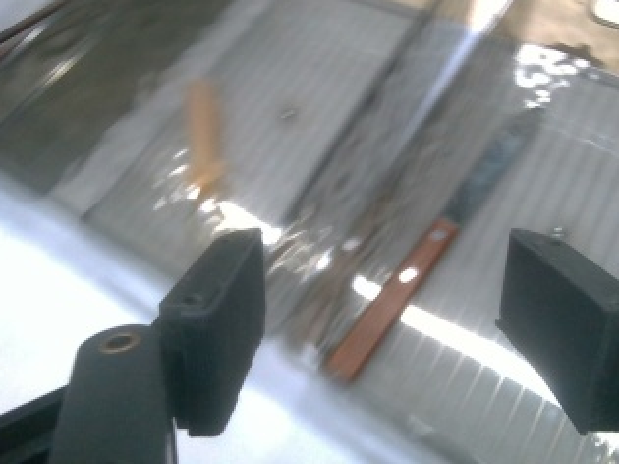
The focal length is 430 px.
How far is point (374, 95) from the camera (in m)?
0.19
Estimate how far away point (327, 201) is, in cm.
18.6
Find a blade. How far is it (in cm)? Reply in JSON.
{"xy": [511, 140], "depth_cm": 25.9}
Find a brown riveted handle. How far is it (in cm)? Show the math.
Pixel: (350, 356)
Edges: (335, 376), (450, 222)
Size in pixels = sqrt((450 - 335)**2 + (376 - 222)**2) = 192 px
True size ~ 10.1 cm
Distance from the camera = focal length * true size / size in pixels = 430 * 10.1 / 192 = 22.6 cm
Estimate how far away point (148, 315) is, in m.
0.23
